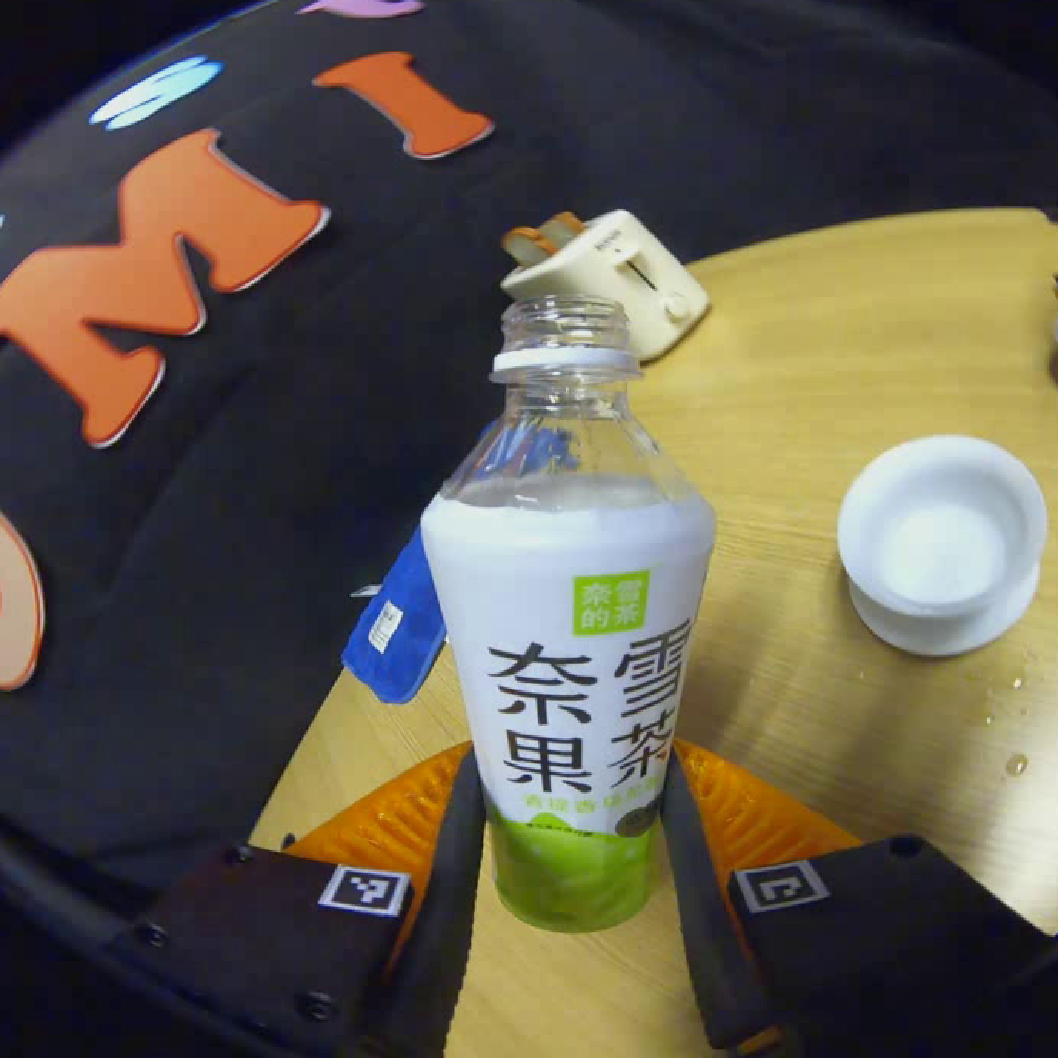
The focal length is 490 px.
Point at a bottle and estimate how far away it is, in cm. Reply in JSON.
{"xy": [568, 525], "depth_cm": 7.7}
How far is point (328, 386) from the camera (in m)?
0.480
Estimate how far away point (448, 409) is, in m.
0.579
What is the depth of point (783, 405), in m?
0.322
